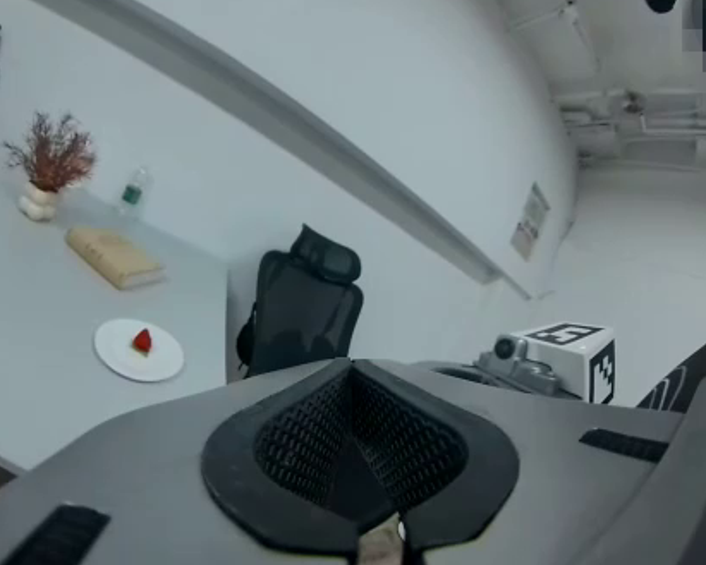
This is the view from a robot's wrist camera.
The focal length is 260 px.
What's the range from the camera to the point at (255, 189)? No need to be exact. Reply in plain English.
Answer: The depth is 99 centimeters.
At what distance from the camera does the strawberry appear? No need to be exact. Reply in plain English.
Answer: That's 36 centimeters.
Give a pixel on the bottle, and its distance along the optical axis in cm.
Answer: (134, 191), 74 centimeters
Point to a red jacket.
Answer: I can't see the red jacket here.
